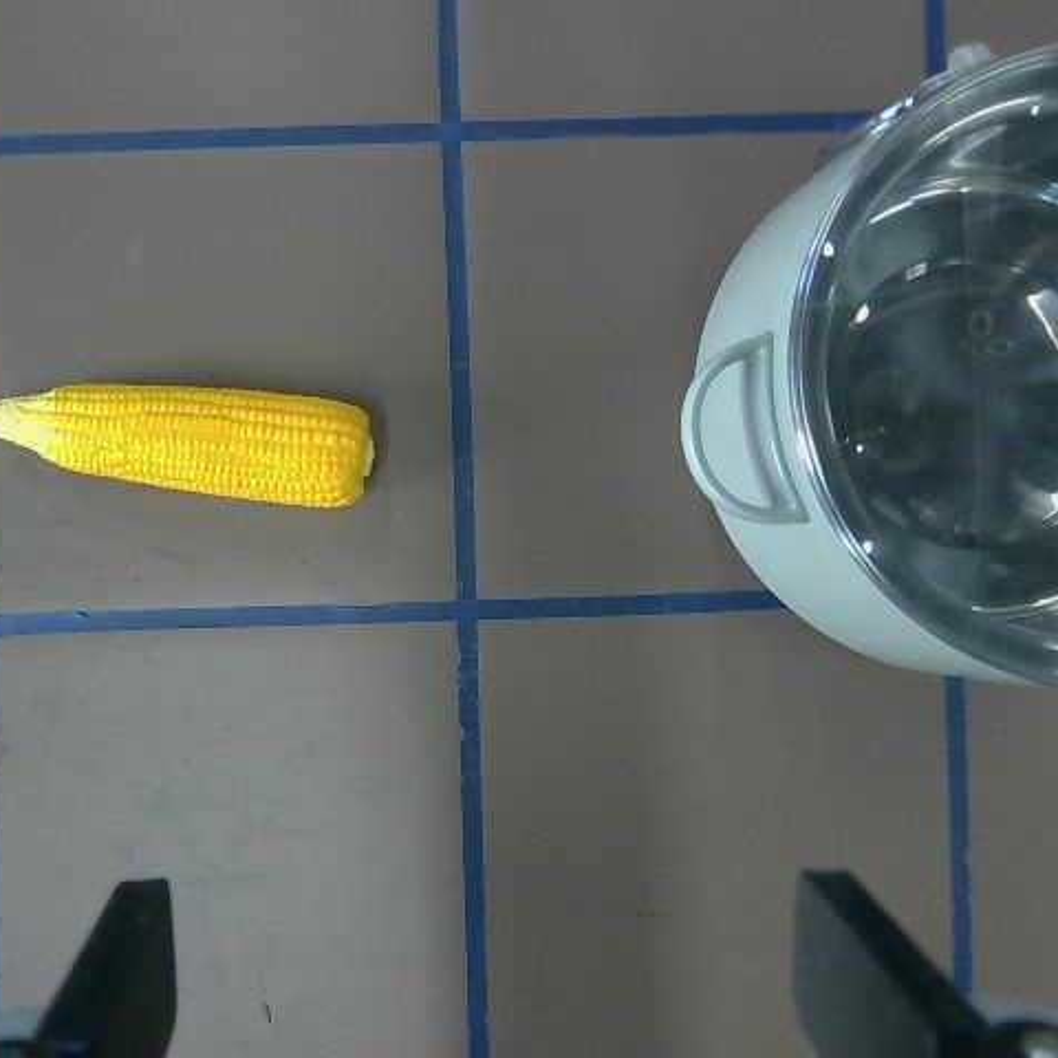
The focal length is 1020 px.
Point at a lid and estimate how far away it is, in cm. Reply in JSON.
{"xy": [946, 296], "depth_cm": 45.7}
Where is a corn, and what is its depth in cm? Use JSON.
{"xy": [294, 450], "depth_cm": 45.6}
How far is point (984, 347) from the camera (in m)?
0.46
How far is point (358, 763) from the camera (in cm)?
49.9
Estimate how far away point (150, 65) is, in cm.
50.5
